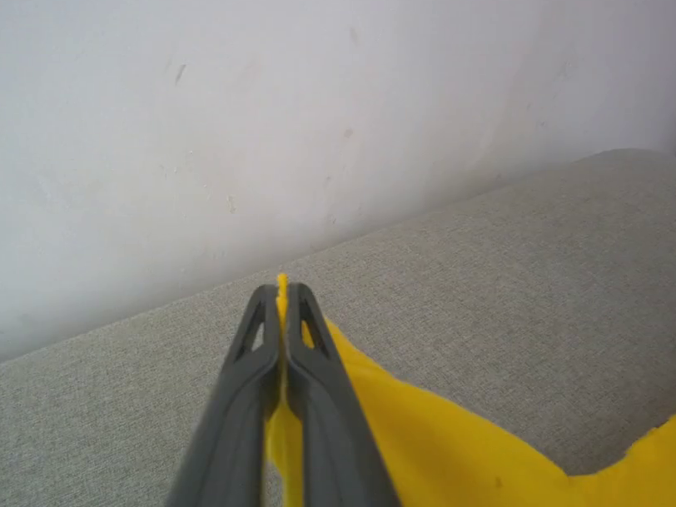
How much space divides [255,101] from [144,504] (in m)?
0.276

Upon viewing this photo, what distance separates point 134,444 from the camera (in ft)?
0.701

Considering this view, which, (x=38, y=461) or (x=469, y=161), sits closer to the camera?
(x=38, y=461)

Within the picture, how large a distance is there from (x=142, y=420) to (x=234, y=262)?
0.745 feet

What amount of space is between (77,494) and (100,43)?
257mm

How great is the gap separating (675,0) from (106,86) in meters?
0.616

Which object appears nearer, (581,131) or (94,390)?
(94,390)

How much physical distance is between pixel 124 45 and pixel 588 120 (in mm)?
571

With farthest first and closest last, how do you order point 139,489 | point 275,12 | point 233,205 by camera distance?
point 233,205
point 275,12
point 139,489

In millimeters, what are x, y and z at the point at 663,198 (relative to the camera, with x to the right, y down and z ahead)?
(333, -57, 445)

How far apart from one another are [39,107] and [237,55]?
0.454 feet

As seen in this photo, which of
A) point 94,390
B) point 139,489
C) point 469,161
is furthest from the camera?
point 469,161

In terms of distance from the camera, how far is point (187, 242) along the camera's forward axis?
38.7 cm

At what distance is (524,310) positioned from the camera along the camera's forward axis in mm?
305

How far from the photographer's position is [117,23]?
0.236 m

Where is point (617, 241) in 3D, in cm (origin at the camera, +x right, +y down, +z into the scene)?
(24.0, -1.1, 37.6)

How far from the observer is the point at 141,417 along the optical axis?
8.86 inches

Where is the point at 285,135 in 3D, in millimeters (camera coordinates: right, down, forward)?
(-47, -103, 355)

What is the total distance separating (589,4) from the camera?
41.9 cm

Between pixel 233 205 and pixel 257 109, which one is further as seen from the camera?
pixel 233 205

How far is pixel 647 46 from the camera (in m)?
0.517

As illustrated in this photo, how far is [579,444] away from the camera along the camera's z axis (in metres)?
0.234

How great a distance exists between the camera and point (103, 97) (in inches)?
10.31
